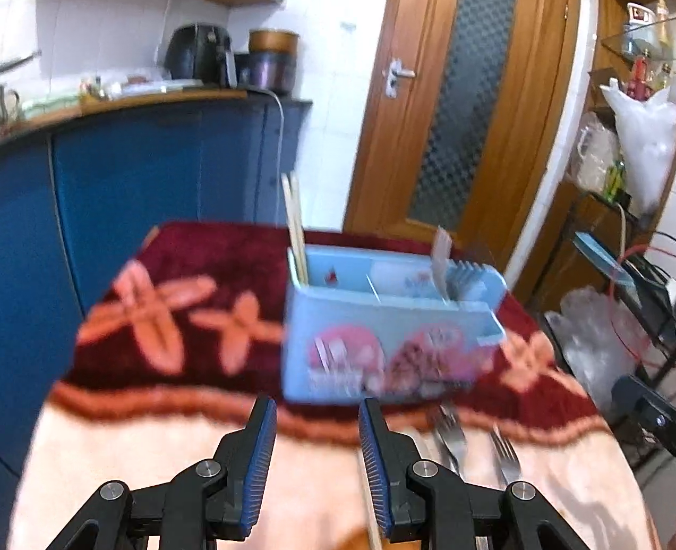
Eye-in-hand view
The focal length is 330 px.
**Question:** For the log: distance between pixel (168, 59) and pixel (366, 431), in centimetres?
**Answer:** 131.8

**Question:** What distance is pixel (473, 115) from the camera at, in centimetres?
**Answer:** 122.5

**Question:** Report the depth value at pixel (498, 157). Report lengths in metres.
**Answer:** 1.286

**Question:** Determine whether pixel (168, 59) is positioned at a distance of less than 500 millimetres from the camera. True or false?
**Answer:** False.

